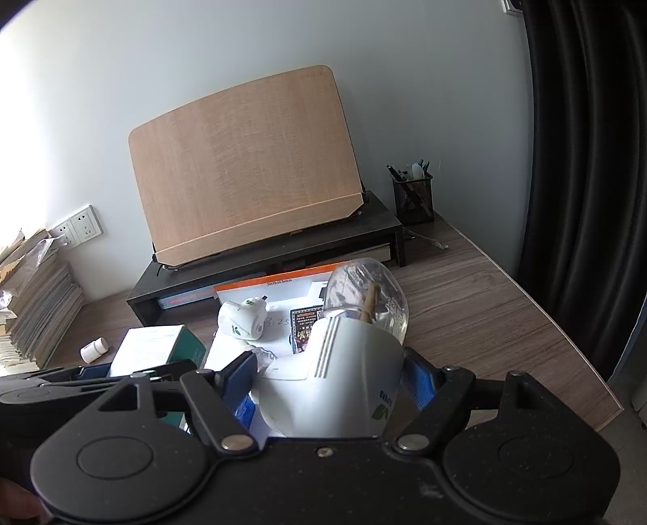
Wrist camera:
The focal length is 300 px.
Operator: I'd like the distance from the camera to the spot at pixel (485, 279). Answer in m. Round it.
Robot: About 0.41 metres.
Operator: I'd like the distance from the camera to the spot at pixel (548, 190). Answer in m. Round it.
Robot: About 0.56 metres.
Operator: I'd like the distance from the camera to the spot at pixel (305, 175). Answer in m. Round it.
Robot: About 0.47 metres.
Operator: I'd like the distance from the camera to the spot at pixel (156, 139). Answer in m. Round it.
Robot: About 0.43 metres.
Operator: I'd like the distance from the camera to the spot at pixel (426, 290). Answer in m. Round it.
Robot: About 0.42 metres.
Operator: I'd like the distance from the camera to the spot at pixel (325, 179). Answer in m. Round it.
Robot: About 0.47 metres.
